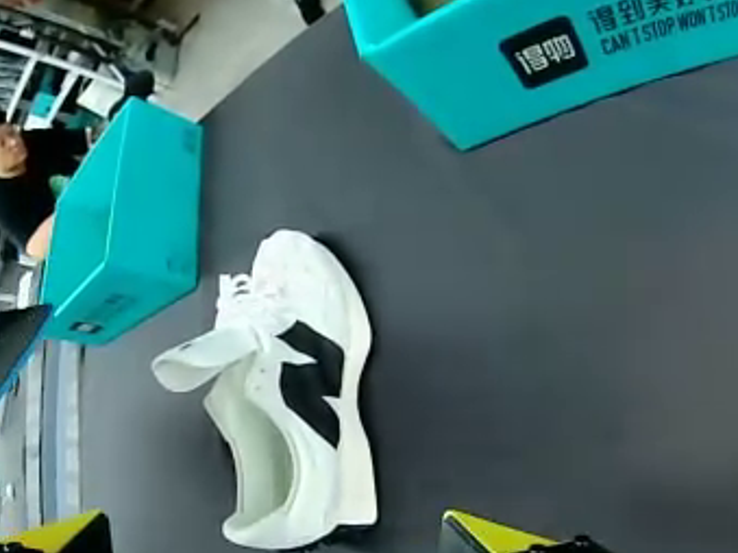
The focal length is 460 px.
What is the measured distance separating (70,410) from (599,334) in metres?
1.046

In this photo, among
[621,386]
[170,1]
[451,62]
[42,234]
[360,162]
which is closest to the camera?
[621,386]

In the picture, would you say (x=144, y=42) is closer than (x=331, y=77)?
No

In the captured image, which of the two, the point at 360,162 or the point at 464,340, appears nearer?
the point at 464,340

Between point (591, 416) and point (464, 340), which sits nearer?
point (591, 416)

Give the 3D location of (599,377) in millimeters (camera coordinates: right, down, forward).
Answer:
(159, 60, 277)

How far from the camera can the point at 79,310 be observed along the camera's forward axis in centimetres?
60.5

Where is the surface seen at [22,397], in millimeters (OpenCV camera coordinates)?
(-1200, 388, 1222)

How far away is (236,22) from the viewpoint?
2538mm

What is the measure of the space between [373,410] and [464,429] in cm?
8.8

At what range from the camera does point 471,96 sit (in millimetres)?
325

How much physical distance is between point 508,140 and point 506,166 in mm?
25

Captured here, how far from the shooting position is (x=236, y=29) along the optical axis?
8.234ft

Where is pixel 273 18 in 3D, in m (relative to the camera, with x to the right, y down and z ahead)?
(-0.454, -1.477, 2.256)

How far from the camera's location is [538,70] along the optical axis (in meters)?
0.295

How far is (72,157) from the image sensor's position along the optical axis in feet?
4.884

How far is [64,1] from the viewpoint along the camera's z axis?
2.417 meters

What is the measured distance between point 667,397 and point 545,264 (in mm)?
129

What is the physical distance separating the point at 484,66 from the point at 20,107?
4129 millimetres

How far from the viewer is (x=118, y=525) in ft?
1.994

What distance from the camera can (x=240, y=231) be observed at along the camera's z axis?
0.561 meters

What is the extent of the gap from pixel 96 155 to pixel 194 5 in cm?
333.7

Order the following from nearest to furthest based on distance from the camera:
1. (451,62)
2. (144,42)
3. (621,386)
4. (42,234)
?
(621,386) → (451,62) → (42,234) → (144,42)
